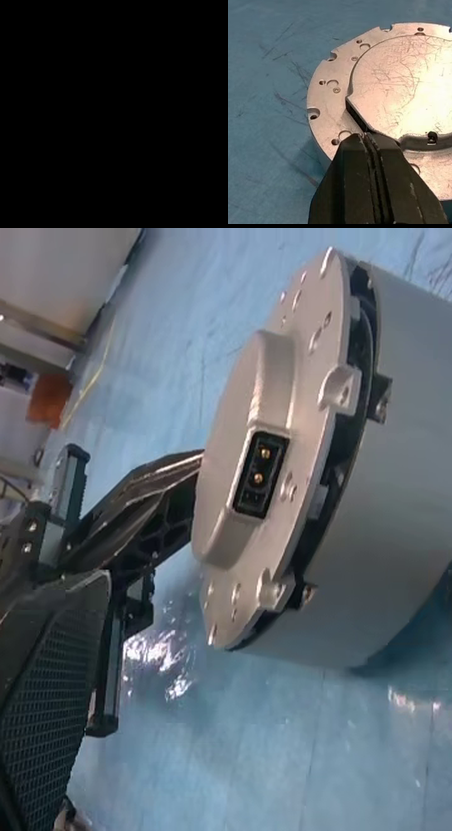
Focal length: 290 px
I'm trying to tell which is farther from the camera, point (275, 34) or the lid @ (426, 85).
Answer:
point (275, 34)
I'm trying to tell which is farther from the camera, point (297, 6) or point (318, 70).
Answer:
point (297, 6)
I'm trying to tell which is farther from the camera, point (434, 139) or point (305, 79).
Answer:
point (305, 79)
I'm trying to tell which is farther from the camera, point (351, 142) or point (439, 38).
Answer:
point (439, 38)
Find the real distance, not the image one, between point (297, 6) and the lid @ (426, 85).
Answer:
9.0 inches
